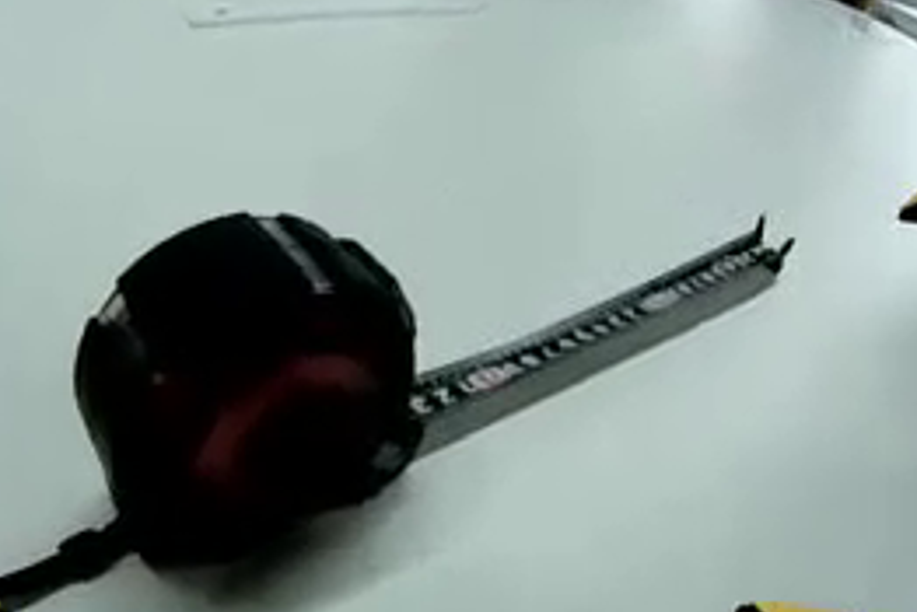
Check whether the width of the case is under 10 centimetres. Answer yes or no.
Yes.
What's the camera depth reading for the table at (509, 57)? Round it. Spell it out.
Fifty-eight centimetres.
